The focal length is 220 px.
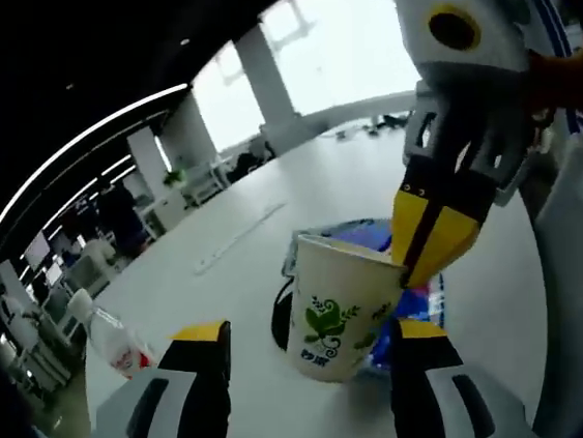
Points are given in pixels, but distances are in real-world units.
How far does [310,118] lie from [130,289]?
274.7 centimetres

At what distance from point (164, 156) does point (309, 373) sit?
6172 mm

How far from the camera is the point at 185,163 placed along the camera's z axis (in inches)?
211.13

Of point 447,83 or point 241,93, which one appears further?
point 241,93

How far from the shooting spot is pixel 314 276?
110 mm

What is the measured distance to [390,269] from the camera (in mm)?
95

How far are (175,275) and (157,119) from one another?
6.057 metres

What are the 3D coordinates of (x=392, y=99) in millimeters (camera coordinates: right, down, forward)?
(1063, -1295, 1932)

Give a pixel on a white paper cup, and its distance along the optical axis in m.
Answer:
[339,307], 0.101 m

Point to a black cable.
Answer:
[282,321]

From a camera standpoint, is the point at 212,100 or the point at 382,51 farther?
the point at 212,100

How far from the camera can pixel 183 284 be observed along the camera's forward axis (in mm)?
436

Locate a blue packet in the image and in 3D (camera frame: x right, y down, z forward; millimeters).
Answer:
(365, 233), at (113, 22, 325)

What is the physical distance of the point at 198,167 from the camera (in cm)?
322.8

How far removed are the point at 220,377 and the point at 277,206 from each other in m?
0.550

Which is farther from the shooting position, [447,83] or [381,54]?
[381,54]

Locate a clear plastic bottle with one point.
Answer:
(116, 343)

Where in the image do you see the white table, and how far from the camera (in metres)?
(251, 409), 0.158 metres

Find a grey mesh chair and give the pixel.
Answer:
(573, 285)

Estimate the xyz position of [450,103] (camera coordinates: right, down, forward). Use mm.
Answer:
(90, -69, 89)

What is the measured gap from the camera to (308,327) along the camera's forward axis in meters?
0.113

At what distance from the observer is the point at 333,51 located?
1.954 meters

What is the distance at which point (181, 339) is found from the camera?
0.258 ft
